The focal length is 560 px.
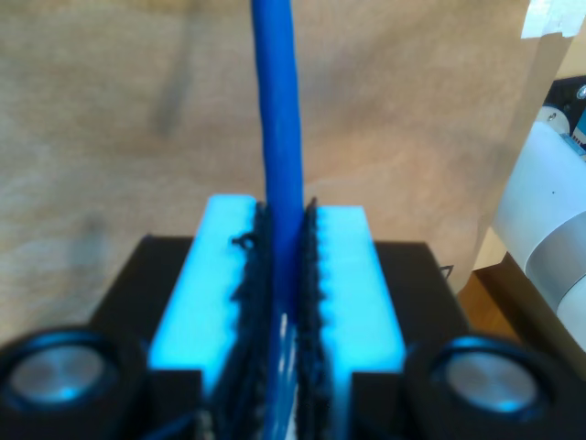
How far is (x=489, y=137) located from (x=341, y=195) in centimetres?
10.3

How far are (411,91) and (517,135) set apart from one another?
0.097m

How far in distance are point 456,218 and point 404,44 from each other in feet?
0.514

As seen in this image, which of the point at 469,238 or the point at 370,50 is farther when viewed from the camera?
the point at 469,238

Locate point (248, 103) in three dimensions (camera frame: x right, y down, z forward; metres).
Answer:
(-0.026, -0.058, 0.284)

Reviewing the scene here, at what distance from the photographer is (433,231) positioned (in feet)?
1.346

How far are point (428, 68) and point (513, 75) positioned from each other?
5.9 centimetres

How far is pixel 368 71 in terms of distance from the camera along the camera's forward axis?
30.1 cm

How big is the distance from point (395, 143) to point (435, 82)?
42 millimetres

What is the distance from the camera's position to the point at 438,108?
1.093 feet

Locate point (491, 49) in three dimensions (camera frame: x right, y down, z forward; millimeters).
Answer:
(108, -95, 317)

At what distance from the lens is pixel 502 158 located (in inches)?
14.96

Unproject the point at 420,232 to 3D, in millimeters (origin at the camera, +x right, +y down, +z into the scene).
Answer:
(88, 10, 407)

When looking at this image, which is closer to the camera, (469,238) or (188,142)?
(188,142)

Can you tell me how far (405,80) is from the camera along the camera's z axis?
31.2 cm

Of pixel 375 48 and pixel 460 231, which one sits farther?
pixel 460 231

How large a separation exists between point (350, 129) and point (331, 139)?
12 mm

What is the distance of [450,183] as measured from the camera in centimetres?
38.1

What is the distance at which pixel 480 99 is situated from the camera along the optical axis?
0.339 metres

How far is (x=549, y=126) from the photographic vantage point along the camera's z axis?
46.7 cm

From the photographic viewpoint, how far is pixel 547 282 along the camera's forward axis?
1.363 ft
